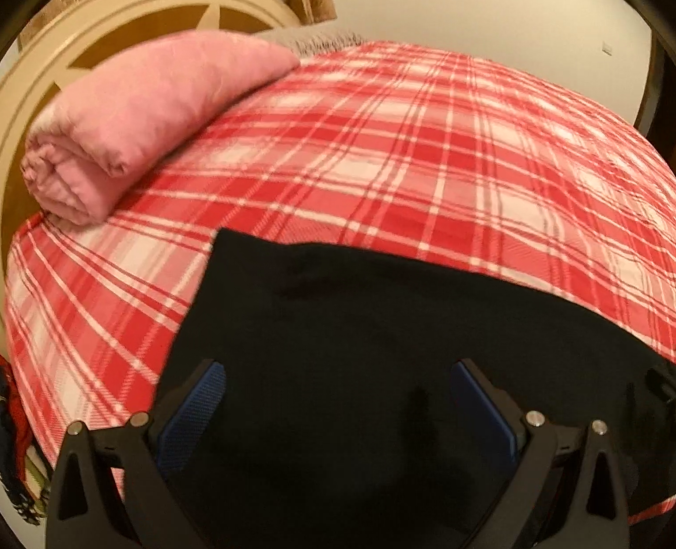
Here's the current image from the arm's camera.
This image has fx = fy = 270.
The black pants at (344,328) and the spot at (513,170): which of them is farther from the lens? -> The spot at (513,170).
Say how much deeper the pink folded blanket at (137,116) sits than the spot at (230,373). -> 7.7 cm.
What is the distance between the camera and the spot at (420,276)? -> 17.0 cm.
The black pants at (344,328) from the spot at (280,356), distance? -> 4.1 cm.
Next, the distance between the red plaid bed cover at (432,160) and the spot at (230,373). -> 27.0 cm.
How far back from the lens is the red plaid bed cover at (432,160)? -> 25.9 cm.
